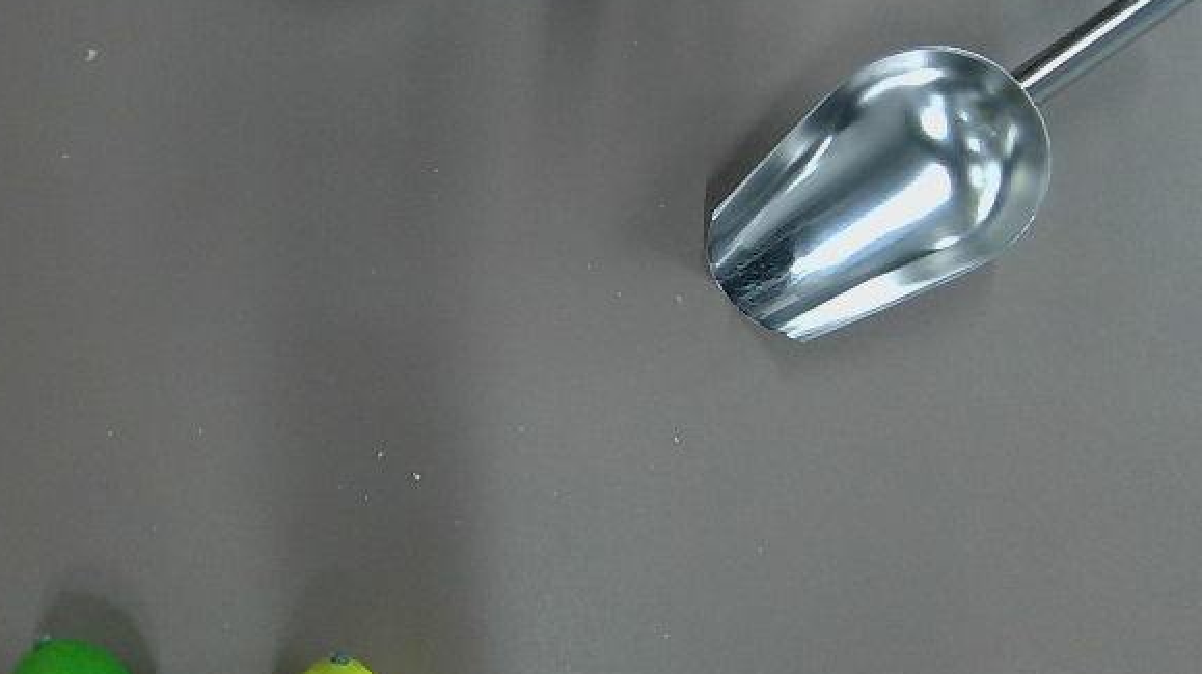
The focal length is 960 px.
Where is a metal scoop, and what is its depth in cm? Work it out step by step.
Pixel: (914, 175)
Edges: (927, 48), (1013, 241)
Size in pixels = √((1013 - 927)² + (241 - 48)²) = 211 px
True size ≈ 9.0 cm
Depth = focal length × true size / size in pixels = 960 × 9.0 / 211 = 40.9 cm
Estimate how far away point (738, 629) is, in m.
0.430
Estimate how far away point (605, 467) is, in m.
0.436
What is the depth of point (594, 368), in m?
0.439
